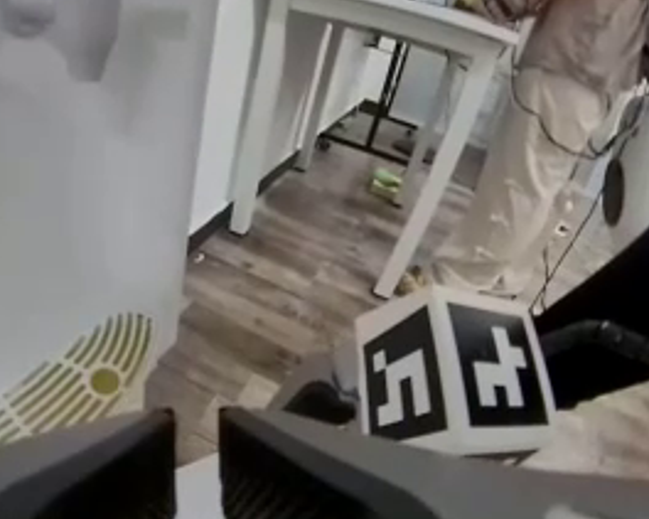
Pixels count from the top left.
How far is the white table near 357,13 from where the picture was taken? 30.5 inches
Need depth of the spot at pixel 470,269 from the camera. 42.6 inches
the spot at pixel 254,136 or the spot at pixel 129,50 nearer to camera The spot at pixel 129,50
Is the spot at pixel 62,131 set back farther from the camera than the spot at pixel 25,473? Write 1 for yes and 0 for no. 1
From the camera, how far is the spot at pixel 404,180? 68.1 inches
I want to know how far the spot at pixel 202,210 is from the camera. 38.6 inches
